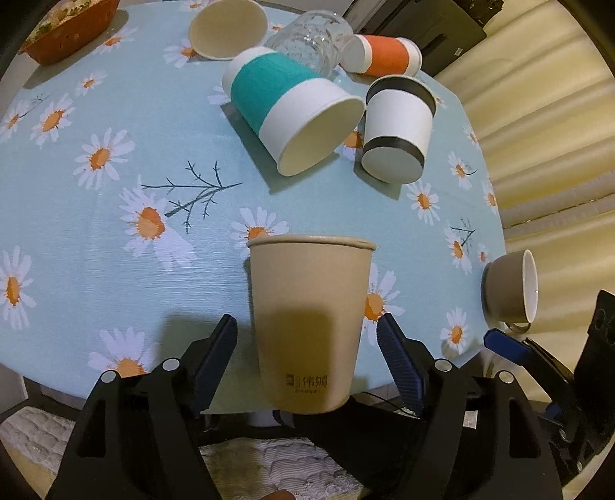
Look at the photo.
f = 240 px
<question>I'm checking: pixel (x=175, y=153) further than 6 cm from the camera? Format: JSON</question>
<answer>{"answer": true}</answer>
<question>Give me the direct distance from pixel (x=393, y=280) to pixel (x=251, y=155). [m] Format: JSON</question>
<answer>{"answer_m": 0.154}</answer>
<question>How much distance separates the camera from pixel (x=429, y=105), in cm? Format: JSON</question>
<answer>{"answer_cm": 16.9}</answer>
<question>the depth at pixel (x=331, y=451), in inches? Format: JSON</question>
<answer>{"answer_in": 12.6}</answer>
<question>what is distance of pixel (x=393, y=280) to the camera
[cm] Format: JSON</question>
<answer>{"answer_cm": 19.6}</answer>
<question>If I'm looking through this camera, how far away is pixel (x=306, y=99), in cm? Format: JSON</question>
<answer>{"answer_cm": 11.0}</answer>
